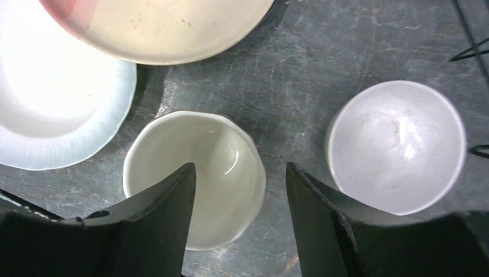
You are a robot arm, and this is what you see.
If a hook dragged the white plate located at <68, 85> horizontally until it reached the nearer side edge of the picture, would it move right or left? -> left
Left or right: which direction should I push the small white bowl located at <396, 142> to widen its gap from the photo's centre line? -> right
